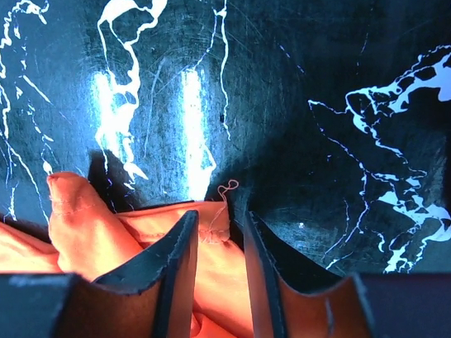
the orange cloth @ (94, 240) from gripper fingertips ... 0.07 m
